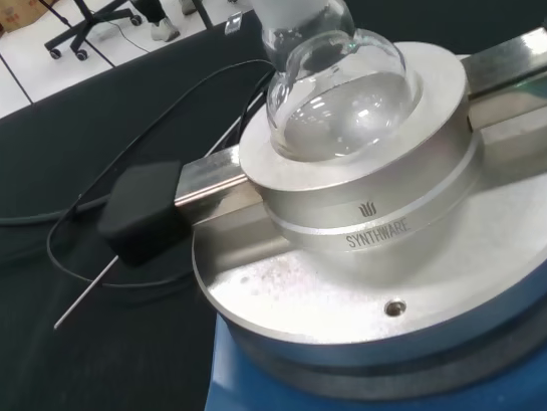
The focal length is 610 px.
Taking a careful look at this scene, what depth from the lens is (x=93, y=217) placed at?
1.573 ft

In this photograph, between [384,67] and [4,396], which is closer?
[384,67]

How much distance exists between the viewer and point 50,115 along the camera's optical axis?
2.315ft

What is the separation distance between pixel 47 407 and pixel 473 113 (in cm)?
27.5

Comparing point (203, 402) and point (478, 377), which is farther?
point (203, 402)

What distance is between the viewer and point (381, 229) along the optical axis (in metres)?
0.18

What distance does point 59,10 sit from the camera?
3.60 meters

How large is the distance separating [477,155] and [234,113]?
0.35 m

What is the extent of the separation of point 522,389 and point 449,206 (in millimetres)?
55

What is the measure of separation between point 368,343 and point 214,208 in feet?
0.26

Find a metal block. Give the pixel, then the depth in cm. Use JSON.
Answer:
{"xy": [375, 193], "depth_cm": 17.8}

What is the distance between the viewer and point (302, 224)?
0.19 meters

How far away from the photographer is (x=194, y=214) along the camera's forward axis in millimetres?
224

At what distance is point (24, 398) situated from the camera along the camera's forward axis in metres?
0.35

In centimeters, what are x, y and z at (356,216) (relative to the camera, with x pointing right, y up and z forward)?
(2.5, -0.3, 18.4)

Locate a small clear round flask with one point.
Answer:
(336,88)

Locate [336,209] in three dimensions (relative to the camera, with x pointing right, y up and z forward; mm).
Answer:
(19, -1, 183)

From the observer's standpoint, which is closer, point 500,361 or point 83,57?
point 500,361

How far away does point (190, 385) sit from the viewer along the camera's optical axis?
308 millimetres
